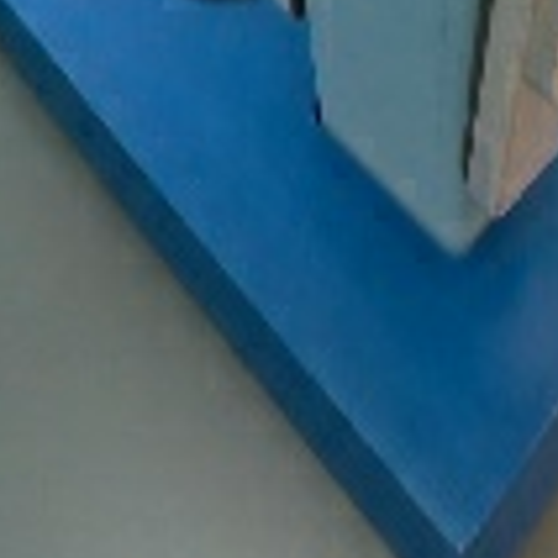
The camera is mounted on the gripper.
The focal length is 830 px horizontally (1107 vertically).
### What's the distance from my viewpoint to the spot at pixel (529,302), in cm? Number only.
14.7

### Does the spot at pixel (481,376) appear deeper in the image than the spot at pixel (128,134)? Return a boolean.
False

### Camera-to-spot at pixel (165,181) range, in cm? Number only.
17.3

### Need depth of the spot at pixel (44,307) from the camera. (in cm) Number only.
22.7

### Tell me the distance between the camera and the spot at pixel (307,218). (in cm) Number only.
16.3

### How far into the scene is the spot at pixel (139,102), counting from the camera, in cm? Number only.
18.2

### How far off is the spot at pixel (165,181) from the spot at pixel (307,218), in cm? Number only.
3.1

